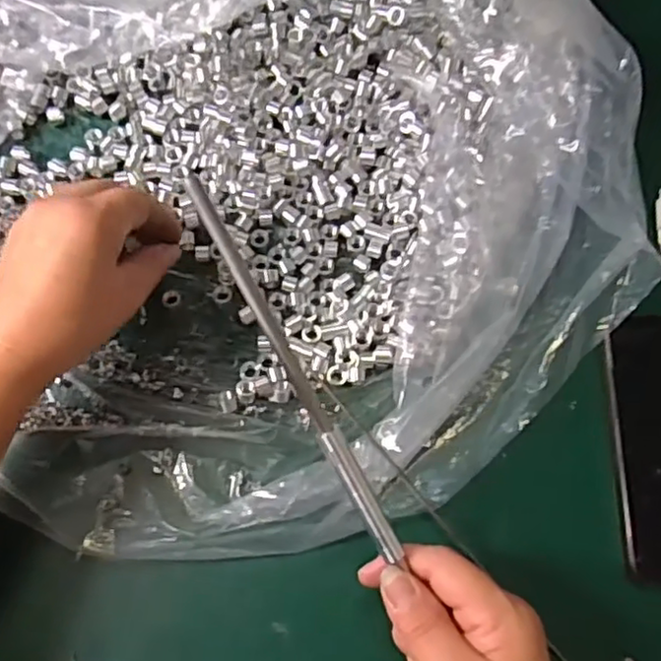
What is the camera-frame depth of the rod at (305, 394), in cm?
30.2
